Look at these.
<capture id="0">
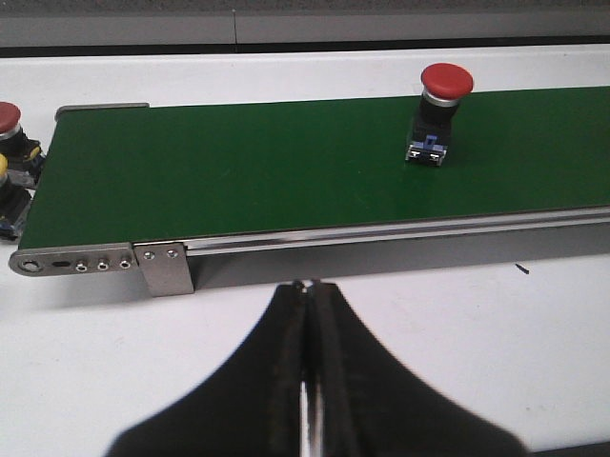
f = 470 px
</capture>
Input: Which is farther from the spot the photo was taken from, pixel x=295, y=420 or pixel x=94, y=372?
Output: Pixel x=94, y=372
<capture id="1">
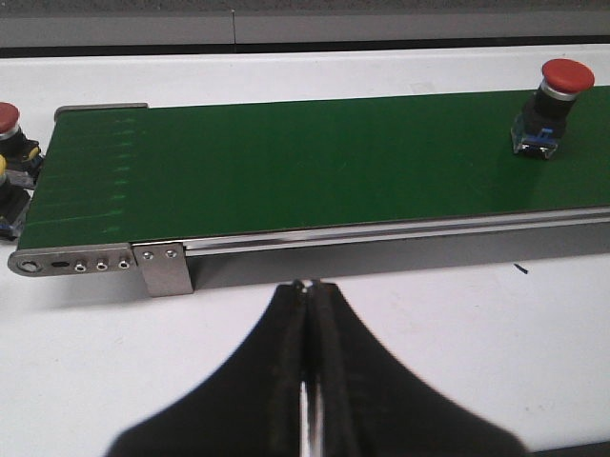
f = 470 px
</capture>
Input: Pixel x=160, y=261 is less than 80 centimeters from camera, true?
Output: Yes
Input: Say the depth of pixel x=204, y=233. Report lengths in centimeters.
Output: 33.5 centimeters
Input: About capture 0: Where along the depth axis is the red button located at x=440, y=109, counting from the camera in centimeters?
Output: 35.4 centimeters
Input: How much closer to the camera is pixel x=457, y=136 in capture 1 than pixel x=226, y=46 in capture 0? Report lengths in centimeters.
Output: 18.8 centimeters
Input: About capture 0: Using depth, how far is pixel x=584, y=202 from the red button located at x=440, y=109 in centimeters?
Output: 13.8 centimeters
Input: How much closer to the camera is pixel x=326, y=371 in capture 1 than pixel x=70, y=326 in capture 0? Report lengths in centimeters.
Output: 28.5 centimeters
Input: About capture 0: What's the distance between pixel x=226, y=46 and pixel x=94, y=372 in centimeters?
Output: 42.5 centimeters
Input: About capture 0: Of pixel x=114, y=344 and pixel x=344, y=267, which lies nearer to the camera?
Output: Pixel x=114, y=344
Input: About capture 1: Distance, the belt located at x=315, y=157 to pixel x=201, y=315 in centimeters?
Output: 15.7 centimeters
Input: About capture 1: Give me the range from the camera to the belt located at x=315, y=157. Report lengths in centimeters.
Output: 39.2 centimeters
